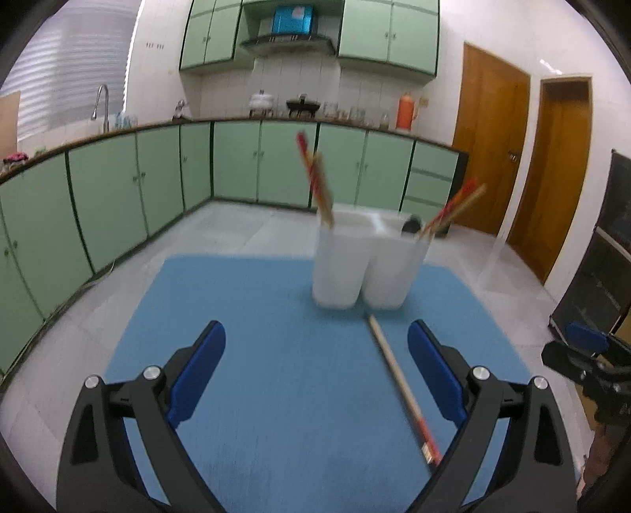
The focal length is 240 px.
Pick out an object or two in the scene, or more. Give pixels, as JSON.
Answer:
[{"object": "blue box", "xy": [293, 17]}]

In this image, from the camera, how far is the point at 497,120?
1.683 metres

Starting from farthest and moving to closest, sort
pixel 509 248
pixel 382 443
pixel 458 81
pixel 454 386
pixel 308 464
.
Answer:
1. pixel 509 248
2. pixel 458 81
3. pixel 382 443
4. pixel 308 464
5. pixel 454 386

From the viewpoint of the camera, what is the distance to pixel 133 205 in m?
1.131

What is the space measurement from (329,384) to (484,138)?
2.729 m

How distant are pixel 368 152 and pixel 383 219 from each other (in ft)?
5.200

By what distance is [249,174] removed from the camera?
1954 mm

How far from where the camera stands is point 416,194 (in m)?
1.781

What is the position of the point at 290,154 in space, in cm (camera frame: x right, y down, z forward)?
(-21.4, -83.8, 181.3)

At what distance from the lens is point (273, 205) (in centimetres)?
206.8

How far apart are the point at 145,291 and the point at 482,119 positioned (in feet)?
10.177

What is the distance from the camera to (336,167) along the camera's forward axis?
1.799 metres

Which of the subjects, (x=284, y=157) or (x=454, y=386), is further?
(x=284, y=157)

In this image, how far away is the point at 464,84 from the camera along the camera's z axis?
1.593 metres

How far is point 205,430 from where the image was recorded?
0.550 feet

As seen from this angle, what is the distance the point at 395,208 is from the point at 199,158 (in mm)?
1698

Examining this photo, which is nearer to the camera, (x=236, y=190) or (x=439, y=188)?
(x=439, y=188)

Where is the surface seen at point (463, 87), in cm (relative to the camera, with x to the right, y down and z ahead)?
(145.7, -170.9, 161.2)
